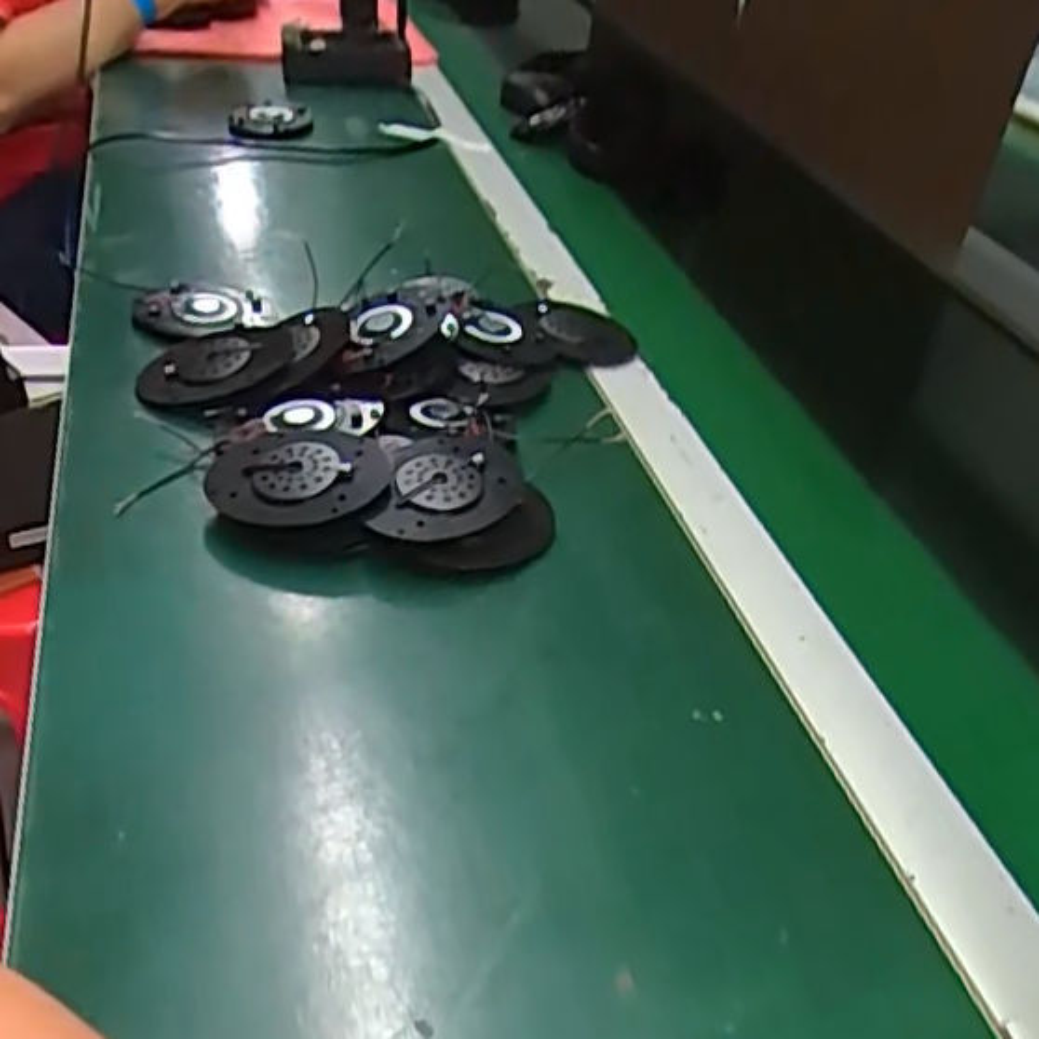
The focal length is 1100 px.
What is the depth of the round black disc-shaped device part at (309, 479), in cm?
51.6
